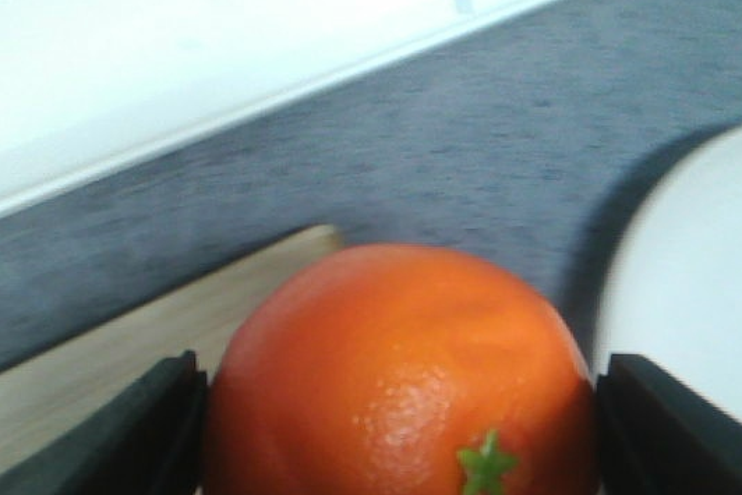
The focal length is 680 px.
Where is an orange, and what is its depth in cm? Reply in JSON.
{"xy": [402, 434], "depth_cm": 8.7}
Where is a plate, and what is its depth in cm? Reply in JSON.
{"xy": [727, 283], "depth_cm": 25.5}
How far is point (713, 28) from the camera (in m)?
0.287
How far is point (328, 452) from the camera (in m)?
0.088
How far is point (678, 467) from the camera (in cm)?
8.6
